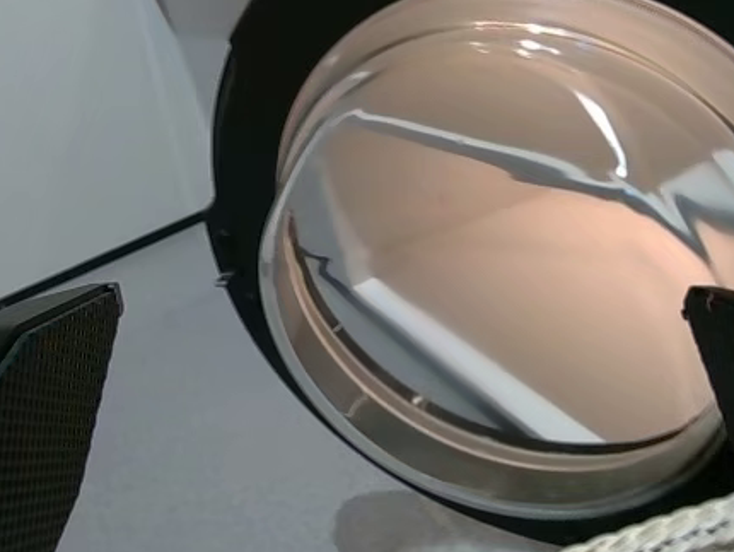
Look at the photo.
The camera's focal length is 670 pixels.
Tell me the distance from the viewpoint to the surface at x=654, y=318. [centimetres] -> 30.0 cm
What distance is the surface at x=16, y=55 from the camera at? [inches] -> 54.7 in
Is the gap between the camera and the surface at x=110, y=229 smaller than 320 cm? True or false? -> true
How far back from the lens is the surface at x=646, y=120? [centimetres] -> 27.2 cm
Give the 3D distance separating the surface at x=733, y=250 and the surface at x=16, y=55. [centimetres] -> 151.1 cm
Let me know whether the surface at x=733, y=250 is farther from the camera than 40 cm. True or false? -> false
